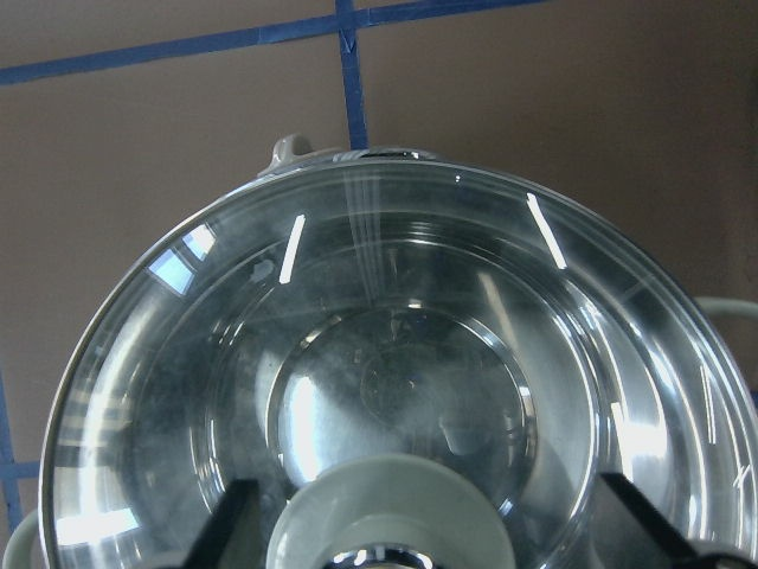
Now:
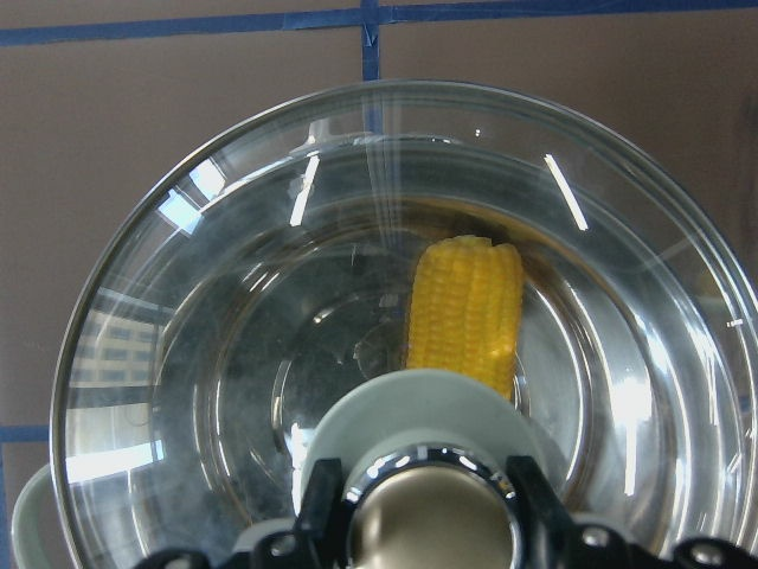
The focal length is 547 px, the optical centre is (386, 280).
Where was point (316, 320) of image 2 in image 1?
[308, 340]
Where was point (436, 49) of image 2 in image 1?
[417, 49]
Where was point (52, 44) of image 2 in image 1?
[34, 81]
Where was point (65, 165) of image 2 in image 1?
[55, 200]
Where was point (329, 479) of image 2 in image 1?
moved
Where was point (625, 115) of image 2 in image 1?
[626, 101]
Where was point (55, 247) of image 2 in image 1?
[51, 283]
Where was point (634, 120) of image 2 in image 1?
[635, 105]
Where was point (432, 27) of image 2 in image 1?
[412, 27]
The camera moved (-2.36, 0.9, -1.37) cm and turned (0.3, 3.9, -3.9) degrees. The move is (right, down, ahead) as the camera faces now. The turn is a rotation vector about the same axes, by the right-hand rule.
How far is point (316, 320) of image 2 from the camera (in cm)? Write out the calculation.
Same point in image 1: (308, 340)
Lens distortion: small
Without the rotation = (308, 340) rotated by (-0.3, -3.9, 3.9) degrees = (265, 337)
Disparity in x = 265 − 316 = -51 px
Pixels from centre = 265 − 386 = -121 px
Depth = (focal length × move right − pixels from centre × move ahead) ÷ disparity = (547 × (-2.36) − (-121) × (-1.37)) ÷ (-51) = (-1290.92 − 165.77) ÷ (-51) = -1456.69 ÷ (-51) = 28.6 cm
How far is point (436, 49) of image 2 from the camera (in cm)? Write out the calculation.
Same point in image 1: (417, 49)
Lens distortion: small
Without the rotation = (417, 49) rotated by (-0.3, -3.9, 3.9) degrees = (395, 54)
Disparity in x = 395 − 436 = -41 px
Pixels from centre = 395 − 386 = 9 px
Depth = (focal length × move right − pixels from centre × move ahead) ÷ disparity = (547 × (-2.36) − 9 × (-1.37)) ÷ (-41) = (-1290.92 − (-12.33)) ÷ (-41) = -1278.59 ÷ (-41) = 31.2 cm
